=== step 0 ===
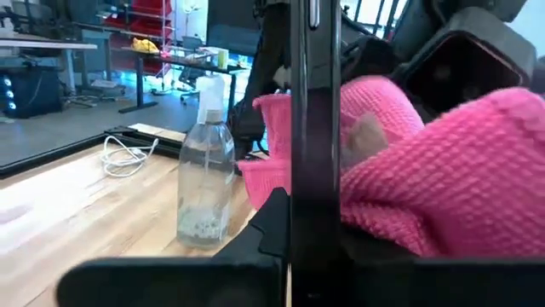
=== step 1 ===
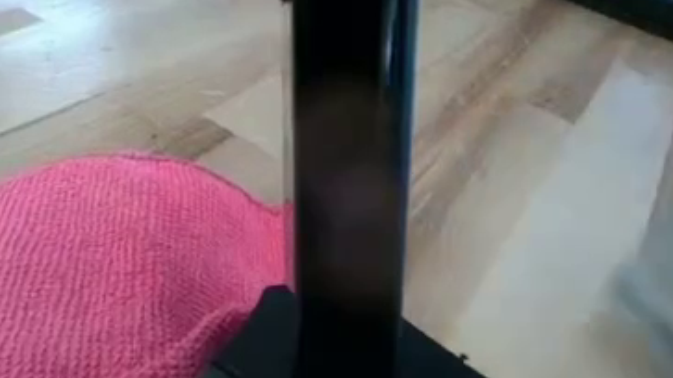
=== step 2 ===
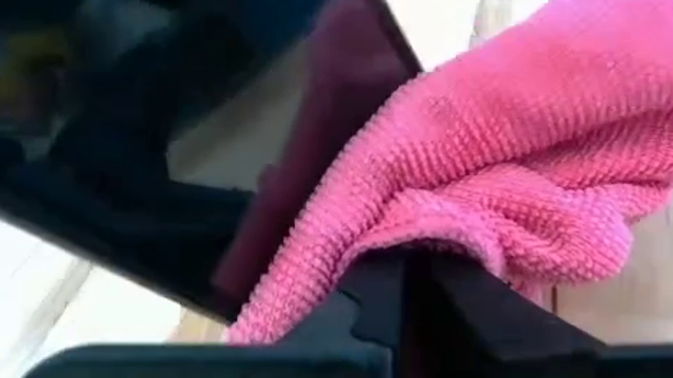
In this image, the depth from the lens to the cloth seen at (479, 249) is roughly 0.09 metres.
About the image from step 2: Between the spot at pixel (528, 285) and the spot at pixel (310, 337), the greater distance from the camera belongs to the spot at pixel (528, 285).
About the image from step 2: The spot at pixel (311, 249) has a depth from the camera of 0.09 metres.
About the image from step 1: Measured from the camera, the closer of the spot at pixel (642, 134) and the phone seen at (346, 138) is the phone seen at (346, 138).
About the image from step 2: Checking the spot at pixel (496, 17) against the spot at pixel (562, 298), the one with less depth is the spot at pixel (562, 298).
